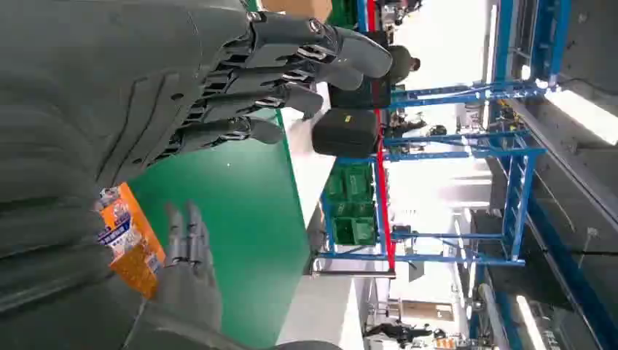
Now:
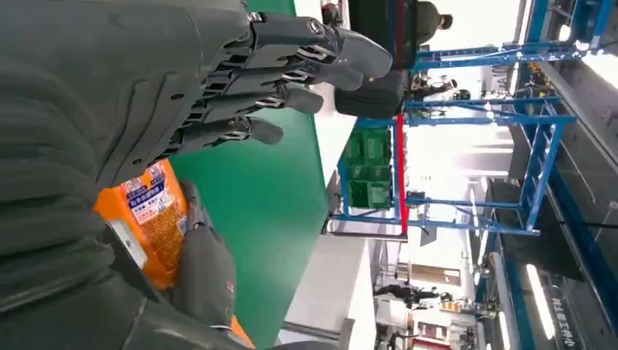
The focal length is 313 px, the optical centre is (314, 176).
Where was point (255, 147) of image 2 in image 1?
[229, 191]
